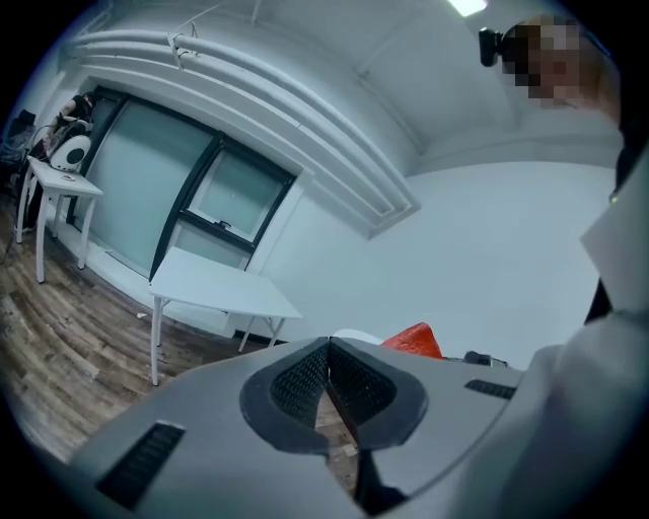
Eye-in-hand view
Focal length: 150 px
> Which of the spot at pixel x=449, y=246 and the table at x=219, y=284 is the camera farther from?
The spot at pixel x=449, y=246
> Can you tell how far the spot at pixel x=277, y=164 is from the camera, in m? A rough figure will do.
Approx. 1.41m
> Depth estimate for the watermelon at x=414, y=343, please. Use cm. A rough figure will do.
Approx. 13cm
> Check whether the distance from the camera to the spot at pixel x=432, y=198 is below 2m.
Yes
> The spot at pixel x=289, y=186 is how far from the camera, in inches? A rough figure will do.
Approx. 59in
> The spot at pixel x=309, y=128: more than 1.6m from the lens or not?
No
